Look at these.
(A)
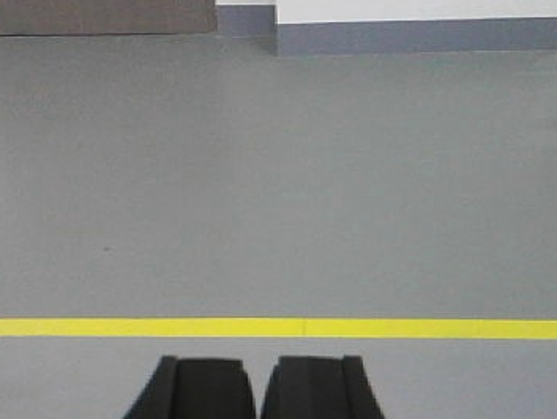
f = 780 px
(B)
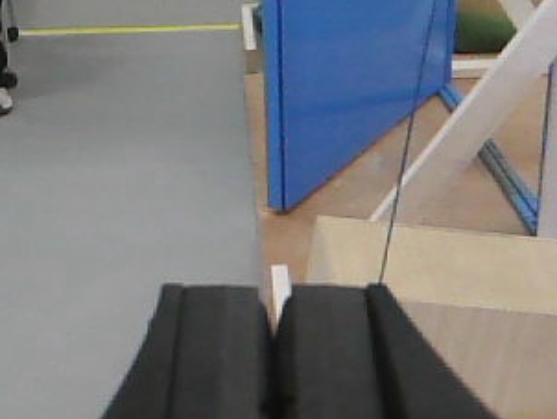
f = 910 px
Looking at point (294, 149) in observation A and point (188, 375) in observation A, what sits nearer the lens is point (188, 375) in observation A.
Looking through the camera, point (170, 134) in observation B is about 8.3 ft away.
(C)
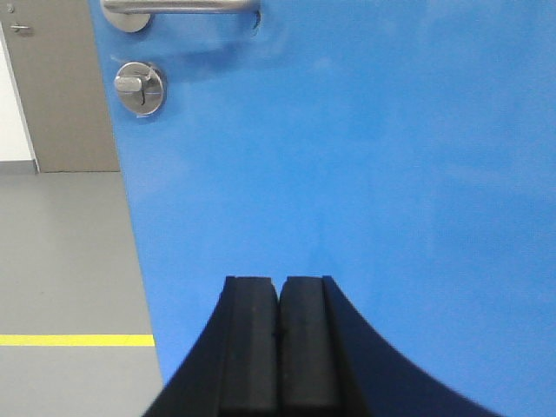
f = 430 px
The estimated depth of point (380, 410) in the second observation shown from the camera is 0.3 ft.
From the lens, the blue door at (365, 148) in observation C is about 1.4 ft away.
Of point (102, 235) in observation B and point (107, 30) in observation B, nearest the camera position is point (102, 235) in observation B.
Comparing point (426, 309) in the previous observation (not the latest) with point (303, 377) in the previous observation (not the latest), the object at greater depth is point (426, 309) in the previous observation (not the latest).
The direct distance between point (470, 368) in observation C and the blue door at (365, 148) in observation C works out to 1.0 ft.
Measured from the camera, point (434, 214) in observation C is 1.5 ft away.
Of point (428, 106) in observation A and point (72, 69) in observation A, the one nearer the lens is point (428, 106) in observation A.
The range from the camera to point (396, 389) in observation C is 0.2 ft.
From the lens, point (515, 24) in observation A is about 8.6 ft away.
